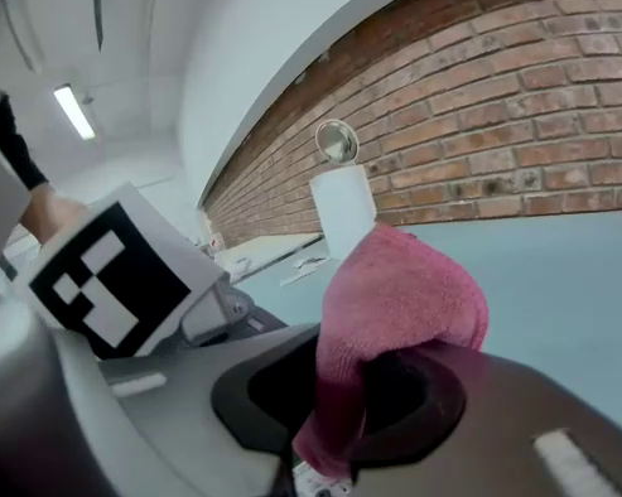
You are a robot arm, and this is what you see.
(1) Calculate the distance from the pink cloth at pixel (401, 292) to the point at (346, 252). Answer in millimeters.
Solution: 381
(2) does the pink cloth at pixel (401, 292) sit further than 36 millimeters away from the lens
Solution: Yes
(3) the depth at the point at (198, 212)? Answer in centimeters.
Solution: 361.4
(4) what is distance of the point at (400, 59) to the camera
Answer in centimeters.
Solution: 34.2
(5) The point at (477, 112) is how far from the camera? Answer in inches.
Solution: 10.8
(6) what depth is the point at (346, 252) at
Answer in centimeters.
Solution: 46.1
